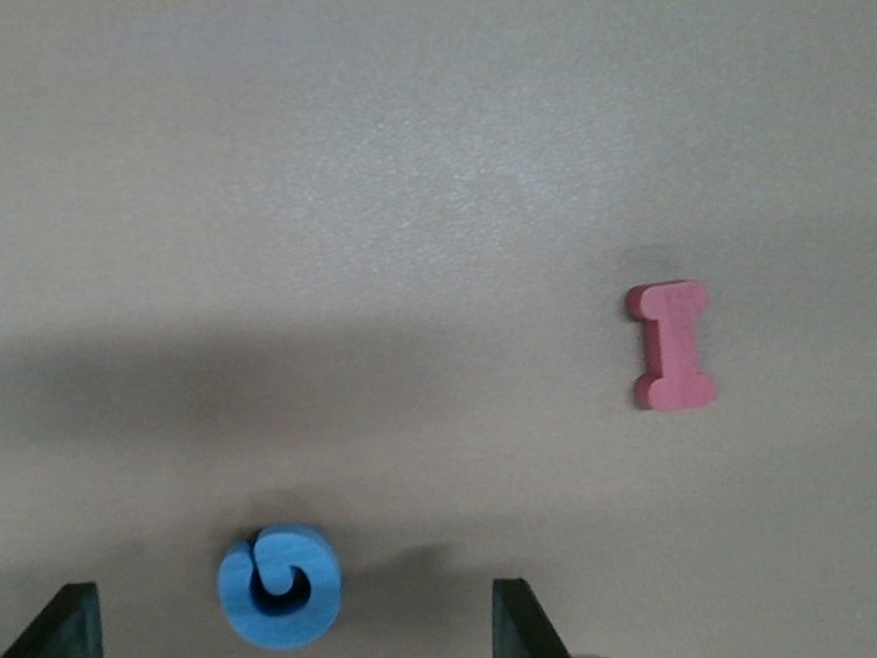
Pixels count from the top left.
estimated width of the curled blue letter: 1.3 inches
the curled blue letter depth value: 6.7 inches
